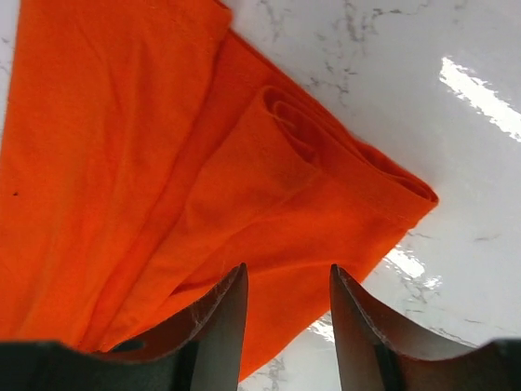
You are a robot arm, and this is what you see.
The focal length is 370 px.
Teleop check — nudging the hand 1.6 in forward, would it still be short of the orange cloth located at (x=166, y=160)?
Yes.

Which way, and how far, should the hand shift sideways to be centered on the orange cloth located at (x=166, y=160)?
Left by 6.3 cm.

